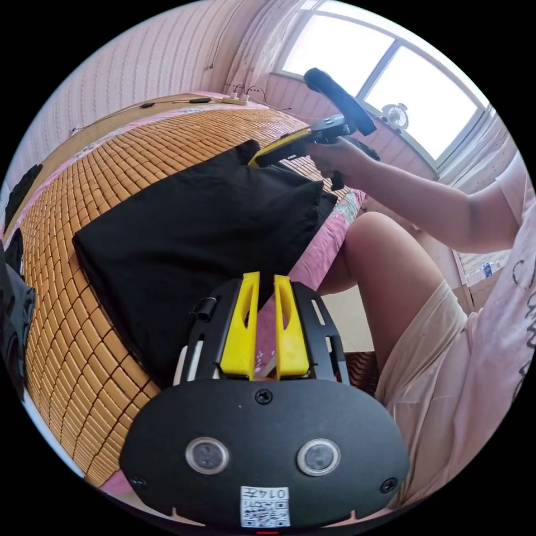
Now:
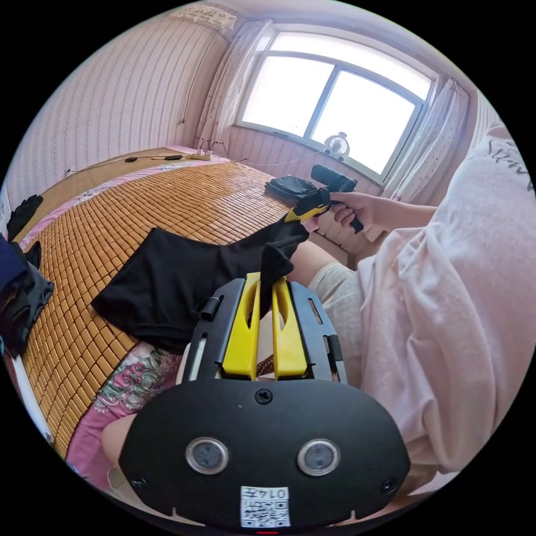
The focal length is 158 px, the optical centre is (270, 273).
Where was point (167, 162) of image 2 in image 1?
[193, 105]
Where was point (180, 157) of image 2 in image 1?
[209, 100]
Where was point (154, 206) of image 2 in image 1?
[174, 152]
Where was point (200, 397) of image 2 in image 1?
on the gripper
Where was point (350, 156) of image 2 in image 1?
[408, 131]
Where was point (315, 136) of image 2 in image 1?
[370, 100]
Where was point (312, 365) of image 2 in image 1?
on the gripper
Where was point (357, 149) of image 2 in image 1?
[415, 126]
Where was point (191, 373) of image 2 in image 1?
on the gripper
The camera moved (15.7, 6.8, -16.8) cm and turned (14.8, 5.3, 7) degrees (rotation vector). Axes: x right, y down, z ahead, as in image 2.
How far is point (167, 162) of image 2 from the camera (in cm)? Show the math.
Match in image 1: (193, 105)
Lens distortion: too large to triangulate
Depth by eye ≈ 93.4 cm
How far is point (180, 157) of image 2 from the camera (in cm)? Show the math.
Match in image 1: (209, 100)
Lens distortion: too large to triangulate
Depth by eye ≈ 104.8 cm
